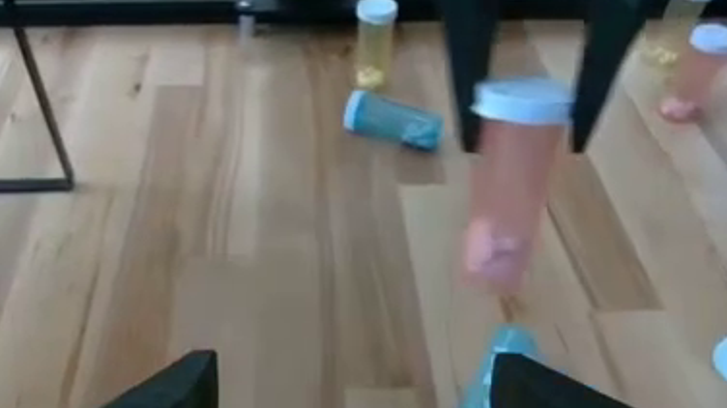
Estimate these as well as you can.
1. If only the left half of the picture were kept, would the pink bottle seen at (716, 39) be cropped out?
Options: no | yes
yes
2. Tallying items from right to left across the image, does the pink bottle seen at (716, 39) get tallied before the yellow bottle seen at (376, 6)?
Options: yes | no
yes
